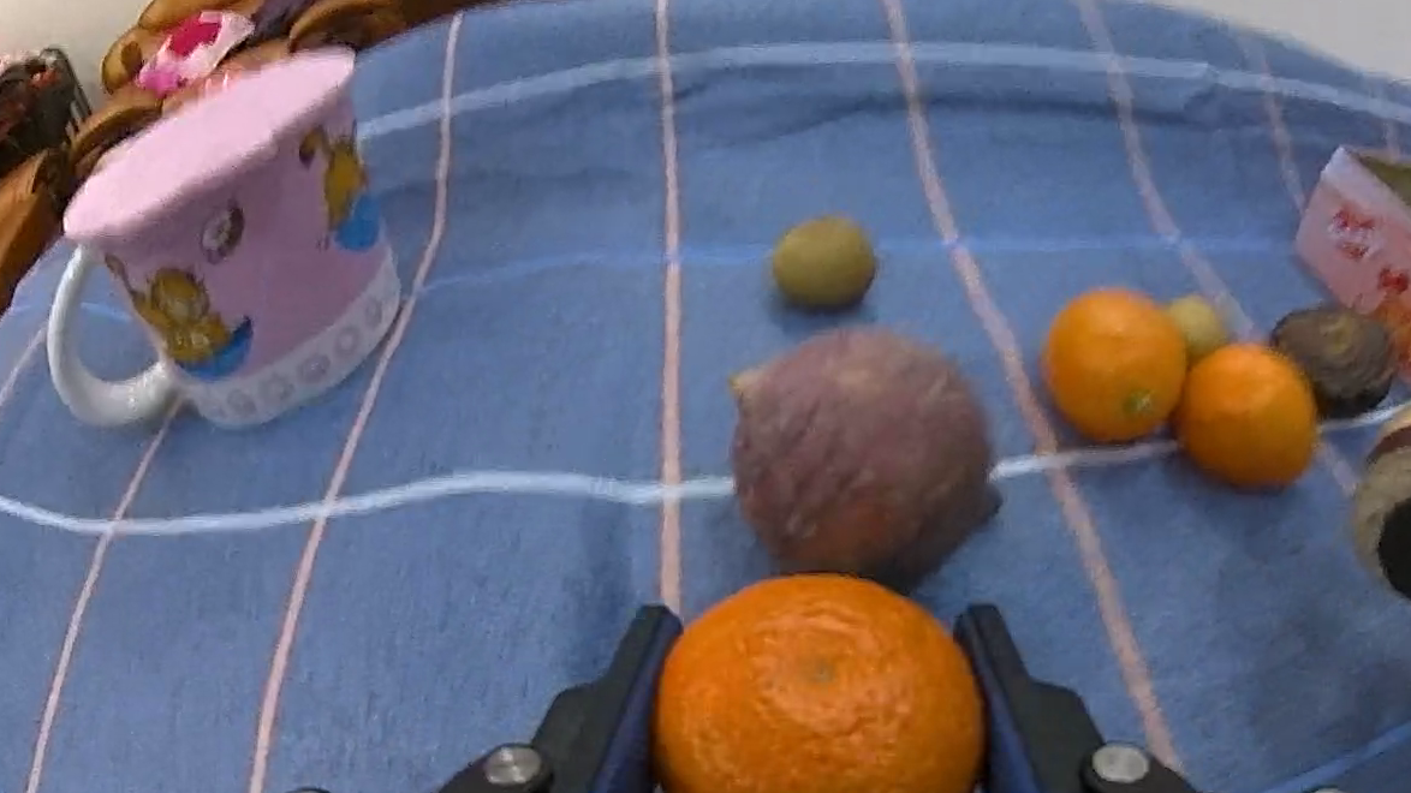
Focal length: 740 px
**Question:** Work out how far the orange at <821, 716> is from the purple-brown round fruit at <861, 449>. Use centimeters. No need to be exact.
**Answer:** 5 cm

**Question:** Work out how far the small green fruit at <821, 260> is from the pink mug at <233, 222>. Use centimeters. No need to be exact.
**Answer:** 16 cm

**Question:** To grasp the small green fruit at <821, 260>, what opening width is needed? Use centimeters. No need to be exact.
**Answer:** 3 cm

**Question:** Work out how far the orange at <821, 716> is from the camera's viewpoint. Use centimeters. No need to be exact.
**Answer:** 8 cm

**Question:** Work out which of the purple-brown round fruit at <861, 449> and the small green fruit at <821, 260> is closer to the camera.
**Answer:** the purple-brown round fruit

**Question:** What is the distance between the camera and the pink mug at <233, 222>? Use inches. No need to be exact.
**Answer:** 5 in

